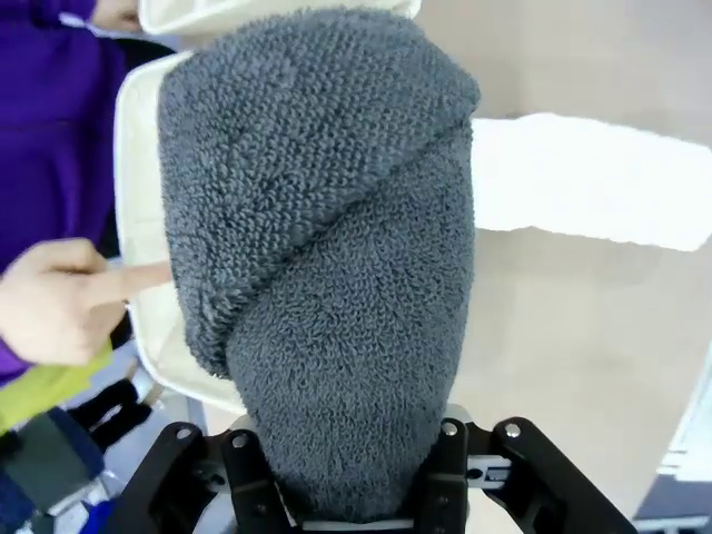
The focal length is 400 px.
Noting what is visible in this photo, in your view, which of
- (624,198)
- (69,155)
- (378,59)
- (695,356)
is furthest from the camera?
(69,155)

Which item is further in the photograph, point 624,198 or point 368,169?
point 624,198

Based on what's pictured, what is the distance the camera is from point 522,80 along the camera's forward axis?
283mm

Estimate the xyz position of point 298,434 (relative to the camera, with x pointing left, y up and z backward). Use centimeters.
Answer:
(1.3, -3.7, -8.7)

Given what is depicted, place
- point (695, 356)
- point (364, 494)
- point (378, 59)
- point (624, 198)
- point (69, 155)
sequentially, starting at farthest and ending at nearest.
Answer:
point (69, 155)
point (695, 356)
point (624, 198)
point (364, 494)
point (378, 59)

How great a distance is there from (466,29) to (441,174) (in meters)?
0.29

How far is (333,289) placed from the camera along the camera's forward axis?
78 mm

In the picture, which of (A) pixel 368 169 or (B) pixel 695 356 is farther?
(B) pixel 695 356

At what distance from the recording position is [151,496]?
3.06 inches

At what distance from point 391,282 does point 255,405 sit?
4.2 centimetres

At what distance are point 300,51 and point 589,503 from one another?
114mm

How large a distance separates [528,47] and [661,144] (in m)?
0.13

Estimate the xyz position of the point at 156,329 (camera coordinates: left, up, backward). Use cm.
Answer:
(18.6, -5.3, -34.7)

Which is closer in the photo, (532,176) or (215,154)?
(215,154)

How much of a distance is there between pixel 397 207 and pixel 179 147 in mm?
45

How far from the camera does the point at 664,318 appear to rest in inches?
11.24

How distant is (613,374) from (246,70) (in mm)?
386

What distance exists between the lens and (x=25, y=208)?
34.8 centimetres

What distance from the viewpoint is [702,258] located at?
0.850 feet

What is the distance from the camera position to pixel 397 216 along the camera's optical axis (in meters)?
0.08

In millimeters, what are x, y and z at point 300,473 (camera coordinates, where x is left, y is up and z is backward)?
(13, -49, -90)

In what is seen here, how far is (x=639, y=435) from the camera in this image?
31.8cm

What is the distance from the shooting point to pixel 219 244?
74 mm
